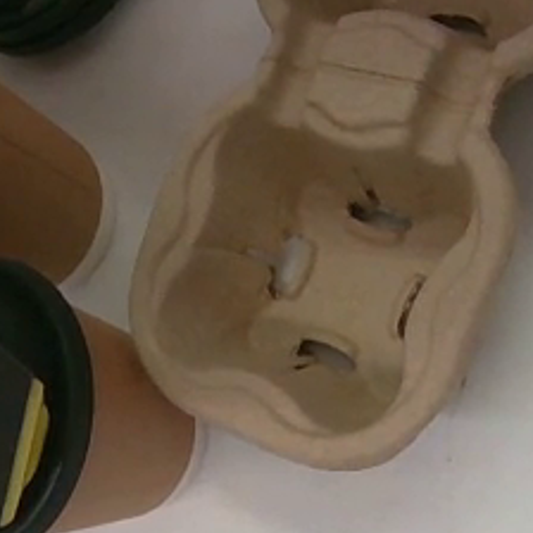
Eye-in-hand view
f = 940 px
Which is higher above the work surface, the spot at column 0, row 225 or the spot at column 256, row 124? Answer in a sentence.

The one that's higher is the spot at column 0, row 225.

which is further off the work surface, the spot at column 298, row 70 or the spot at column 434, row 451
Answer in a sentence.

The one that's higher is the spot at column 298, row 70.

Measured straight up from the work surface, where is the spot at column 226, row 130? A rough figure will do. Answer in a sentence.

Relative to the work surface, the height of the spot at column 226, row 130 is 5 centimeters.

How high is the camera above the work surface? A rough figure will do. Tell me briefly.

The lens's height over the work surface is 28 centimeters.

